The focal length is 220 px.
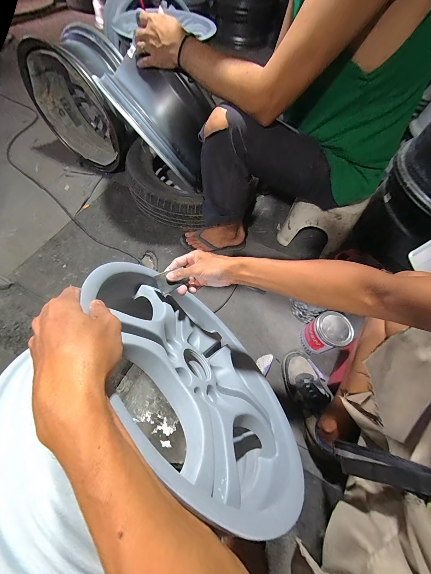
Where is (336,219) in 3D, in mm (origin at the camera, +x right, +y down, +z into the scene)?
(397, -220, 716)

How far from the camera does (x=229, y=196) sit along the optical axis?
60.4cm

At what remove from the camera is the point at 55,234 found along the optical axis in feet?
2.79

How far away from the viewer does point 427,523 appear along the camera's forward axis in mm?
272

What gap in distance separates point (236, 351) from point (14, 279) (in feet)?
2.61

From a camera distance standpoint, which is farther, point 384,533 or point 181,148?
point 181,148

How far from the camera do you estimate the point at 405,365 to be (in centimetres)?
37.1

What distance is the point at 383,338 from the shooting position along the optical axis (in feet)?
1.36

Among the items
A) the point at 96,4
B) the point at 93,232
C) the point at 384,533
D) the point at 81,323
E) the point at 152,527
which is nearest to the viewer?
the point at 152,527

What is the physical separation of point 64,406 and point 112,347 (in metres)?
0.05

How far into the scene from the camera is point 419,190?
615mm

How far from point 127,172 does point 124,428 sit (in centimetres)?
88.2

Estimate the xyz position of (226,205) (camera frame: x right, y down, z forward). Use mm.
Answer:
(31, -236, 632)

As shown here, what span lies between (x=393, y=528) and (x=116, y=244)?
0.98 m

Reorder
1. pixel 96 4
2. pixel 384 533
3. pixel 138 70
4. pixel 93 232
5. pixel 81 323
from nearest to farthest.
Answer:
pixel 81 323, pixel 384 533, pixel 138 70, pixel 93 232, pixel 96 4

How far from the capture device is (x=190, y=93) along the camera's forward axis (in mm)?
548

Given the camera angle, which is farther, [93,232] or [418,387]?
[93,232]

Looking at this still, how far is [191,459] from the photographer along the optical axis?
9.19 inches

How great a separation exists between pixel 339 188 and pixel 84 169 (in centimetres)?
105.4

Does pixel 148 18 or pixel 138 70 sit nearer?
pixel 148 18

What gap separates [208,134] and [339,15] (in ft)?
1.25

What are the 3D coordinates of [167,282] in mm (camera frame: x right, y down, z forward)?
(-96, -8, 438)

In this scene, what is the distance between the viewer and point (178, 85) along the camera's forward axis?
1.764ft
